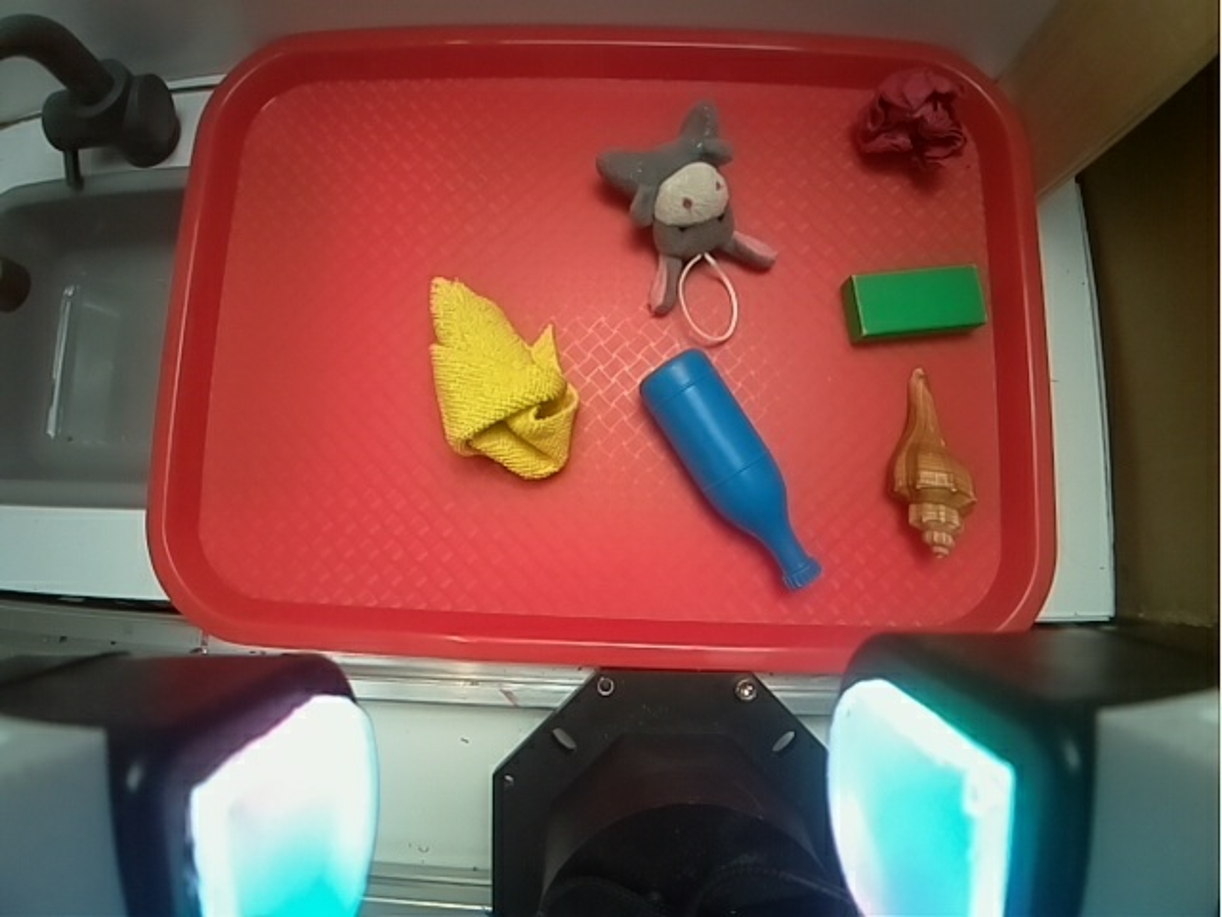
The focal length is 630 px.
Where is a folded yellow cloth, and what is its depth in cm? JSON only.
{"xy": [499, 379], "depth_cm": 26.9}
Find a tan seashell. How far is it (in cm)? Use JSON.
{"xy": [930, 469], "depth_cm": 25.9}
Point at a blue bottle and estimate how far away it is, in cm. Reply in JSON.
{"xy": [724, 461], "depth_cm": 25.9}
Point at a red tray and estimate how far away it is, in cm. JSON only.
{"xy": [212, 344], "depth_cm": 30.1}
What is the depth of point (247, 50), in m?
0.314
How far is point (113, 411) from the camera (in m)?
0.302
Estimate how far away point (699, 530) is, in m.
0.286
